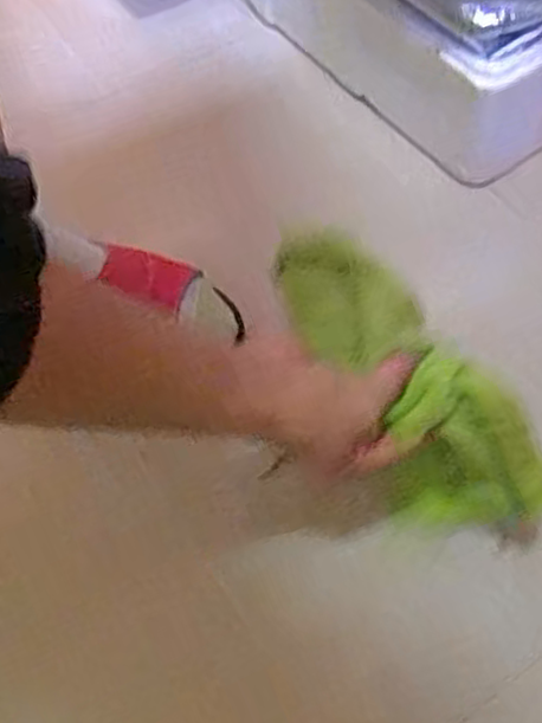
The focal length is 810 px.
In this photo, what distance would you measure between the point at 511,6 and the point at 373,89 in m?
0.174

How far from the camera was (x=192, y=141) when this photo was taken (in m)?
0.816

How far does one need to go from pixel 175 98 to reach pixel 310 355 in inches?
18.08

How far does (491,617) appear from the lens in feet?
1.779

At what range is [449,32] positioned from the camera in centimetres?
58.6

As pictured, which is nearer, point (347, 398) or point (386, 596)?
point (347, 398)

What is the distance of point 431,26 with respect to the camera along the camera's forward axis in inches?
23.53

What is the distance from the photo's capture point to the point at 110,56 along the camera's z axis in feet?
2.703

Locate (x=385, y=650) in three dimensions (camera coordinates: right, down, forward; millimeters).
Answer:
(79, 199, 549)

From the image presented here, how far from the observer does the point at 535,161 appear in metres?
0.695

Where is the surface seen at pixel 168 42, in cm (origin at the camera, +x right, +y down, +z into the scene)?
(-9.6, -31.1, 81.8)

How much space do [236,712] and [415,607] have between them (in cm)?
14.2

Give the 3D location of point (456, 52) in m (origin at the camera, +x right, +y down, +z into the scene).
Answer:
(0.136, -0.225, 0.589)

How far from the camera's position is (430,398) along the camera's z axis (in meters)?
0.432

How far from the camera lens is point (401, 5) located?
60.7cm

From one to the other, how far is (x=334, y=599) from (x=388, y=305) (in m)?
0.230

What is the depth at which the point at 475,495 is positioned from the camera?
46.9 centimetres

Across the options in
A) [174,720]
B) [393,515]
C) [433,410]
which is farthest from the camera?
[174,720]

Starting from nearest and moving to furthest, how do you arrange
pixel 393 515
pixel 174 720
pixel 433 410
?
1. pixel 433 410
2. pixel 393 515
3. pixel 174 720

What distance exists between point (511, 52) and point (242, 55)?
0.985 feet

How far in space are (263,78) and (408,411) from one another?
471 mm

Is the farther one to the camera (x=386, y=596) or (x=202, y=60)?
(x=202, y=60)
